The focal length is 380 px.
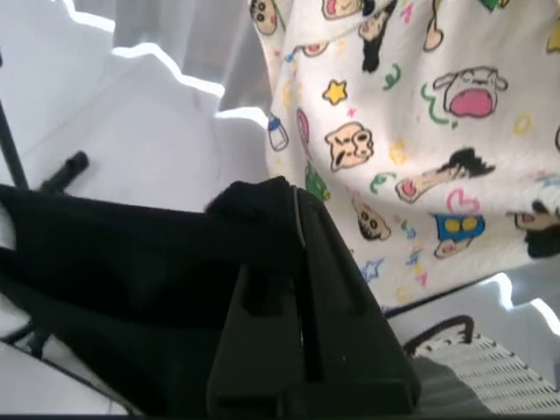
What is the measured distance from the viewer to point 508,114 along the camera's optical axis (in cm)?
25.8

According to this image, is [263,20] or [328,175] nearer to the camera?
[328,175]

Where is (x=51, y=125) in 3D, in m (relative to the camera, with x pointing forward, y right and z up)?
(1.012, -0.635, 0.236)

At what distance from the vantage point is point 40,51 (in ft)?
3.610

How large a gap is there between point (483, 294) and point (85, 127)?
4.576 feet

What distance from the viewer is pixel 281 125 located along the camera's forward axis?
1.440 feet

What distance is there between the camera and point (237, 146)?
1225 mm

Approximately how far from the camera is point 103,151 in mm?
1041

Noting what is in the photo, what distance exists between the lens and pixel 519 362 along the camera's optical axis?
2.196ft

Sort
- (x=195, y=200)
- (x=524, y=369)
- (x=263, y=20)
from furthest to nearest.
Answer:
(x=195, y=200) > (x=524, y=369) > (x=263, y=20)

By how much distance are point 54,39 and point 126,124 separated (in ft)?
1.231

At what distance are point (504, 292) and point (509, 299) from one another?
0.030 metres

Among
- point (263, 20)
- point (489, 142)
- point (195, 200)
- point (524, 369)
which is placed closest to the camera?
point (489, 142)

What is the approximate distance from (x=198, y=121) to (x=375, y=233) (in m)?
0.964

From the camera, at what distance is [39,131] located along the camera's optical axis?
0.991 metres

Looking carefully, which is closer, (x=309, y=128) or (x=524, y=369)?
(x=309, y=128)

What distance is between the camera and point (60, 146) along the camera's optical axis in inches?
39.17

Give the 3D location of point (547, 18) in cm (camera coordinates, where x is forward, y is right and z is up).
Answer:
(21.8, 14.9, 10.7)

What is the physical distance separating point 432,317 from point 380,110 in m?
1.025

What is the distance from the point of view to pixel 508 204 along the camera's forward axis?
0.232 metres

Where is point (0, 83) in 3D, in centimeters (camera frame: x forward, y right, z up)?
(100.6, -78.3, 35.6)

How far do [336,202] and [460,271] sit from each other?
15.1cm

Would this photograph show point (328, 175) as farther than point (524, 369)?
No
